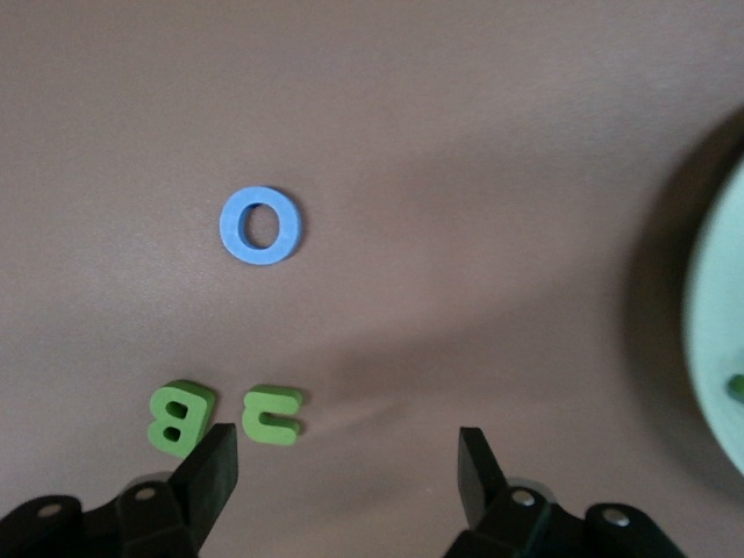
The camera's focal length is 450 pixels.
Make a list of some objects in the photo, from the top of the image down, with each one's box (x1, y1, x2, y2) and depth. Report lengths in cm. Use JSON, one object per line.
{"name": "light teal plate", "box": [682, 157, 744, 474], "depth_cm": 18.2}
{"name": "blue letter O", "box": [220, 186, 301, 265], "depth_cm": 18.4}
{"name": "small green object", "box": [148, 380, 216, 458], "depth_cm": 20.3}
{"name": "small green object", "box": [242, 385, 302, 446], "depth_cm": 19.7}

